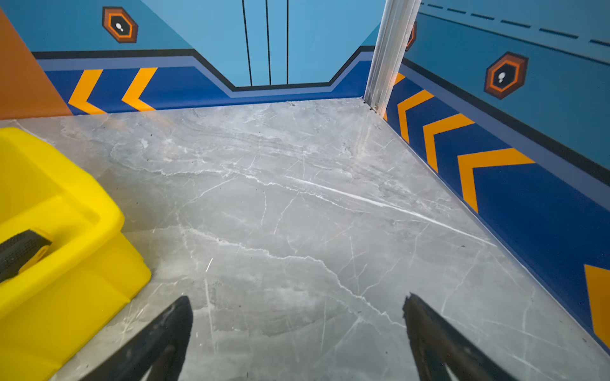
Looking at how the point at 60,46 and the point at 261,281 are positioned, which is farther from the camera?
the point at 60,46

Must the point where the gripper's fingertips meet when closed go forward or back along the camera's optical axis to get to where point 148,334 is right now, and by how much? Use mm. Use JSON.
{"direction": "back", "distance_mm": 23}

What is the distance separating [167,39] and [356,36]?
1.100 feet

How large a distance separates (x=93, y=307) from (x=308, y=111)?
0.360m

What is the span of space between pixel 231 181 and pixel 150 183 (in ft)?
0.309

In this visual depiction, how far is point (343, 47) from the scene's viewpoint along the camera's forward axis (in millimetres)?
419

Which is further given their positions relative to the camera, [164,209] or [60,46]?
[60,46]

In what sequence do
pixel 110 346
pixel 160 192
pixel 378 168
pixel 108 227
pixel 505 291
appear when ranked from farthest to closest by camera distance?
pixel 378 168
pixel 160 192
pixel 505 291
pixel 110 346
pixel 108 227

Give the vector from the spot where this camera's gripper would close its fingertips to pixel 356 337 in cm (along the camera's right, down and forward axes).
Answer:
(4.4, 5.5, 6.4)

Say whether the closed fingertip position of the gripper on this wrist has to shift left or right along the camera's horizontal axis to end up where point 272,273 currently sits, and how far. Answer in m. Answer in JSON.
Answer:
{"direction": "left", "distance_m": 0.021}

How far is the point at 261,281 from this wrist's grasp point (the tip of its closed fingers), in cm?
9.7

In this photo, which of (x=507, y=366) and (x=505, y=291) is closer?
(x=507, y=366)

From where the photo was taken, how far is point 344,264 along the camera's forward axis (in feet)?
0.643

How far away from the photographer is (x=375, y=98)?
470mm

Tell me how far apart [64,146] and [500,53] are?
1.884ft

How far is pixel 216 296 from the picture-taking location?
0.173m

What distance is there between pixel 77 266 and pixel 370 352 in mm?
193

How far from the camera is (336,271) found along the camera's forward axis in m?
0.191

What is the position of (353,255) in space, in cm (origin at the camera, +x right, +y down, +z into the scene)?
(5.2, 6.3, 20.3)

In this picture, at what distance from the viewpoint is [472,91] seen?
29.0 centimetres

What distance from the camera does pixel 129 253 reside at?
15.1 centimetres

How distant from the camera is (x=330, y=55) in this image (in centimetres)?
42.4

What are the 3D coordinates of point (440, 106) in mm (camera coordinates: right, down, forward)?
(228, -117, 342)

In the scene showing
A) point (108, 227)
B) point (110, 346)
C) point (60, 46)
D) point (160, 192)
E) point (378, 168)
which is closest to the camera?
point (108, 227)

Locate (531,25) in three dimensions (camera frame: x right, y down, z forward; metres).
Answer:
(0.245, -0.157, 0.225)

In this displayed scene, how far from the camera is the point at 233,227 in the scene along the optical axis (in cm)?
21.8

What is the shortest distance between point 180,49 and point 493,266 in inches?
19.95
